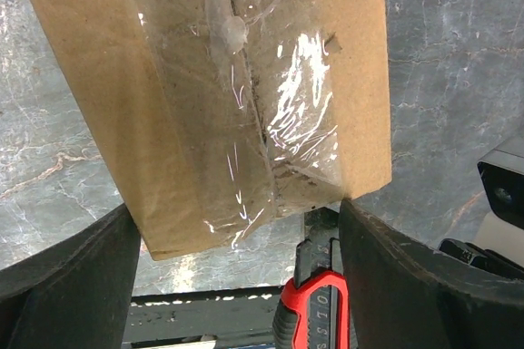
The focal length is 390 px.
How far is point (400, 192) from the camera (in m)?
0.32
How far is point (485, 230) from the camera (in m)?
0.21
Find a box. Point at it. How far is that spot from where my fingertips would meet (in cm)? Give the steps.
Where the fingertips would meet: pixel (238, 211), depth ≈ 14.9 cm
Box: pixel (217, 39), depth ≈ 10.4 cm
Ahead = object depth − fingertip depth = 10.4 − 14.9 = -4.5 cm
Right of the fingertips ≈ -0.5 cm
Down from the fingertips ≈ -5.1 cm
Distance = √(ahead² + right² + down²) = √((-4.5)² + (-0.5)² + (-5.1)²) = 6.8 cm
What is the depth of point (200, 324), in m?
0.32
